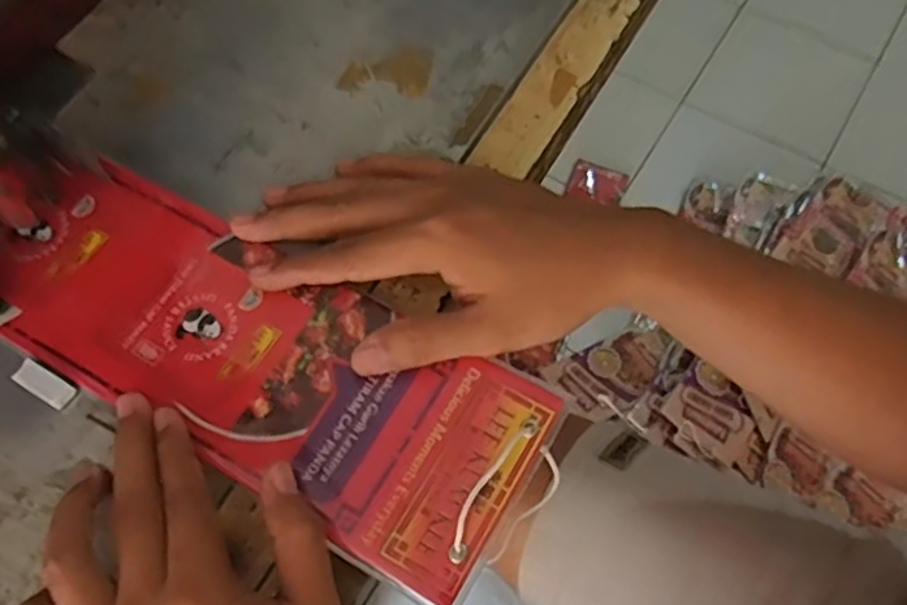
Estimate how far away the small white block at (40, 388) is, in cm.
35.0
